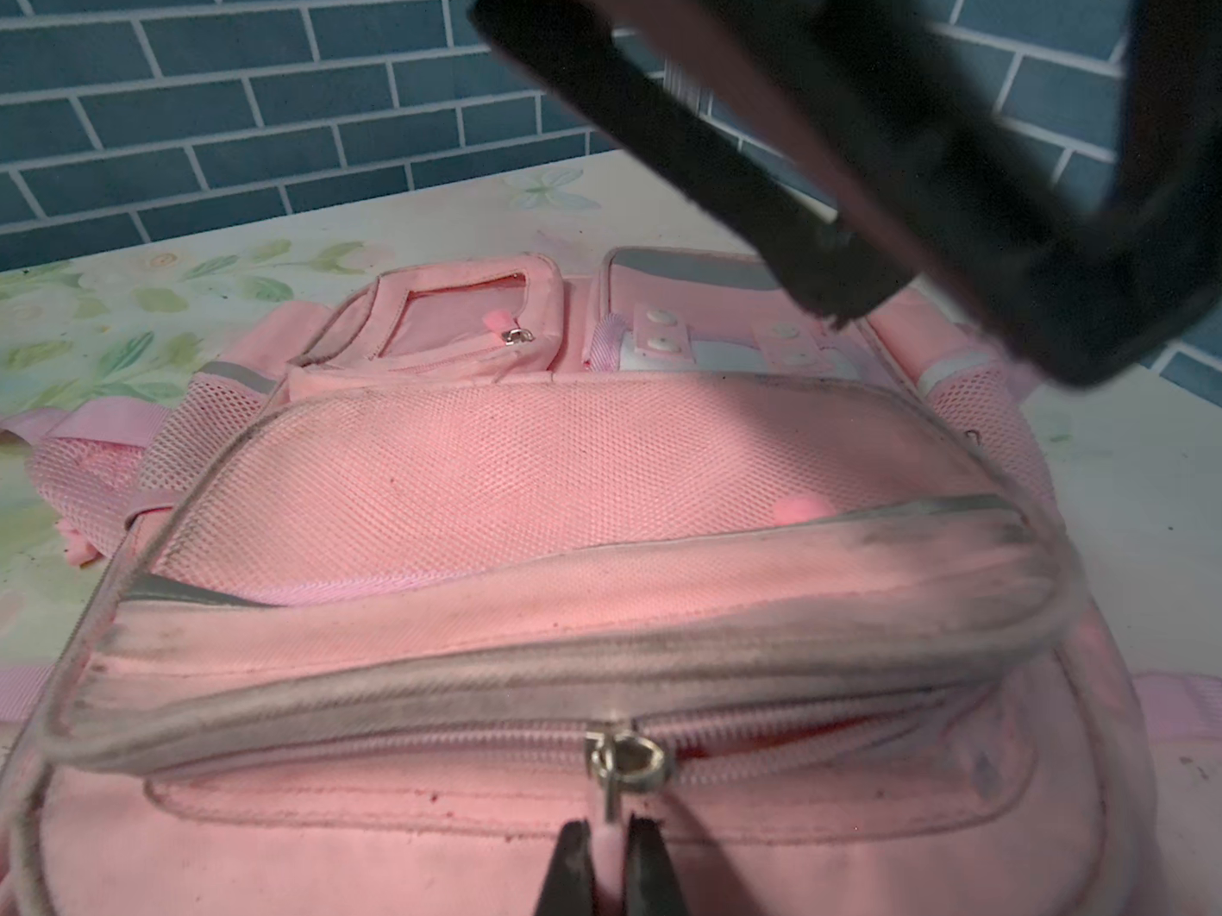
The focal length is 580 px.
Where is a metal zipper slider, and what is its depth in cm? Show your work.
Location: (630, 765)
Edges: (595, 779), (667, 755)
Apparent size = sqrt((667 - 595)**2 + (779 - 755)**2) = 76 px
True size ~ 1.1 cm
Depth = focal length * true size / apparent size = 580 * 1.1 / 76 = 8.4 cm
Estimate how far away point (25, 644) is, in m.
0.246
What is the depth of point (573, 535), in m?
0.146
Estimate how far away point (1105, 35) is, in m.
0.379
